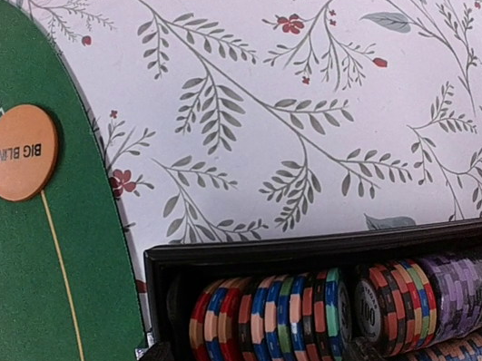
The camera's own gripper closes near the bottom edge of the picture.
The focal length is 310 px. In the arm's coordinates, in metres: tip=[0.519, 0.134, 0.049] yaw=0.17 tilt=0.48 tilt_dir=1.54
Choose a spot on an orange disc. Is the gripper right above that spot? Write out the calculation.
Orange disc: at (21, 151)
Going straight down, the gripper lands at: (259, 356)
Error right in the picture ≈ -0.110 m
Error up in the picture ≈ 0.078 m
Picture right, in the arm's axes = (cos(yaw), sin(yaw)) = (cos(0.17), sin(0.17)) = (0.986, 0.169)
Picture up, in the arm's axes = (-sin(yaw), cos(yaw)) = (-0.169, 0.986)
Move = error right × picture right + error up × picture up = -0.110 × (0.986, 0.169) + 0.078 × (-0.169, 0.986) = (-0.122, 0.058) m
New position = tip + move = (0.519, 0.134) + (-0.122, 0.058) = (0.397, 0.192) m
Distance to move = √((-0.122)² + 0.058²) = 0.135 m
Lined up (within 0.02 m)? 0.135 ≥ 0.02, so no
